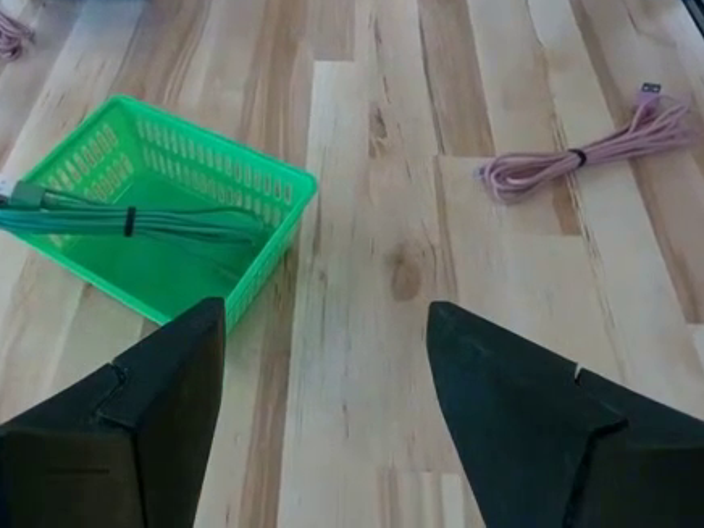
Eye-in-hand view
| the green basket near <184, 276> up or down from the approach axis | down |
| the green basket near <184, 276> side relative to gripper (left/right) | left |
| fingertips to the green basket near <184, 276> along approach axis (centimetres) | 19.9 |
